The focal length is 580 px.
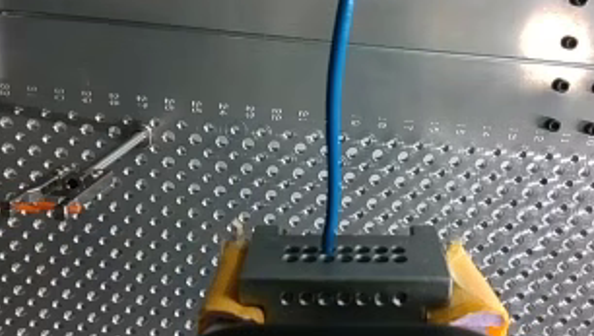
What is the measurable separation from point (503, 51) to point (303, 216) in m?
0.195

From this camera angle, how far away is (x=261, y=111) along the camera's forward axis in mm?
441

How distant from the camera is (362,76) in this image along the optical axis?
1.408 ft

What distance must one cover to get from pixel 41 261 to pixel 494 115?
37.5 centimetres

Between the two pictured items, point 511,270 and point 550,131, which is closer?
point 550,131

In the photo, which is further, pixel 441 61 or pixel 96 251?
pixel 96 251

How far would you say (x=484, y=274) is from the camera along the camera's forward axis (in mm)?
469

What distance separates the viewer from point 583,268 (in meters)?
0.464

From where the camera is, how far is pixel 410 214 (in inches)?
18.03

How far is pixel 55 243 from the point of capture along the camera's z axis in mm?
481

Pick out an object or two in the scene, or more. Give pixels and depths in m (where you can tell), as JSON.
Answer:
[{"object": "grey connector", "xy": [346, 267]}, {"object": "orange-tipped clip", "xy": [53, 195], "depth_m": 0.312}, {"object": "perforated table", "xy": [552, 251], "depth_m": 0.461}, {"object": "blue cable", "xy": [336, 76]}]

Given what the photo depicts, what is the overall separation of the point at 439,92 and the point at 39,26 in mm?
291

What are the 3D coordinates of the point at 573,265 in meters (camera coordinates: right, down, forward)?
(0.225, 0.079, 0.462)

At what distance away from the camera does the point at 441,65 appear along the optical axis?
0.423 meters

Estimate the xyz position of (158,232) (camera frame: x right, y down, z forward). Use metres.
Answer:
(-0.110, 0.051, 0.473)

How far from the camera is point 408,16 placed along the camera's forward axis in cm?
41.5

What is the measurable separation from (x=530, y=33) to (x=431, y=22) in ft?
0.236

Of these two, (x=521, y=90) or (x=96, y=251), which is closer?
(x=521, y=90)
